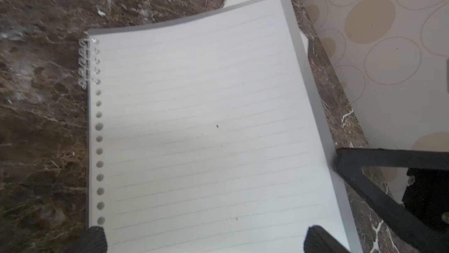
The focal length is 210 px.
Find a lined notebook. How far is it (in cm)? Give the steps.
Pixel: (211, 182)
Endpoints: (89, 161), (323, 147)
Size in the image = √((323 - 89)² + (161 - 147)²) = 234 px
True size ≈ 18.5 cm
Distance = focal length × true size / size in the image = 210 × 18.5 / 234 = 16.6 cm
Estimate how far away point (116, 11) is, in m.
0.233
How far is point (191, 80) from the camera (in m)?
0.207
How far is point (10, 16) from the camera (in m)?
0.174
